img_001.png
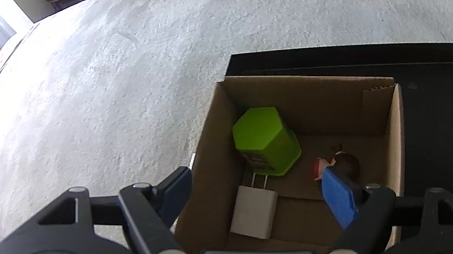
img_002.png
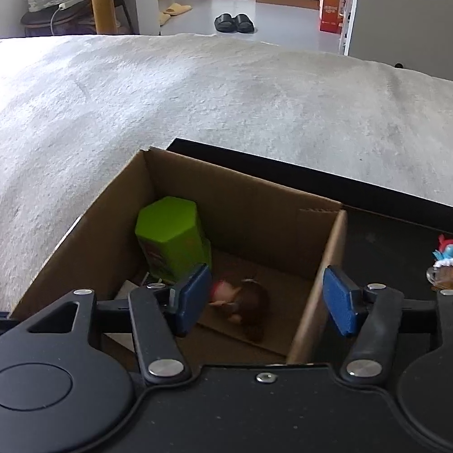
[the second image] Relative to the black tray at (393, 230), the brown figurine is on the left in the image.
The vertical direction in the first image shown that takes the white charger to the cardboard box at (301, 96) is up.
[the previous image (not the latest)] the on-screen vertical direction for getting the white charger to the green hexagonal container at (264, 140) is up
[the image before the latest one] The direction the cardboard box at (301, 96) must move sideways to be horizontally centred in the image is left.
